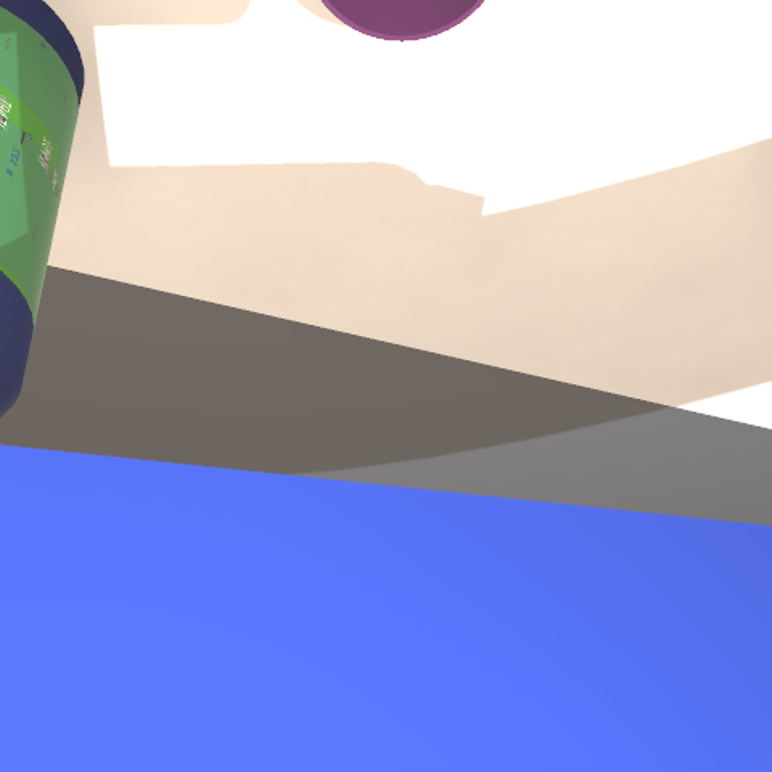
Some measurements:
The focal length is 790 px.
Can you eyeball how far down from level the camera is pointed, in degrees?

34

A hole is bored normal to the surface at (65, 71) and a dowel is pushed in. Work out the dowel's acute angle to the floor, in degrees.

1

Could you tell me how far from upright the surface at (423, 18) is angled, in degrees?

2

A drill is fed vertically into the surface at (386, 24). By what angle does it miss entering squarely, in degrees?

88

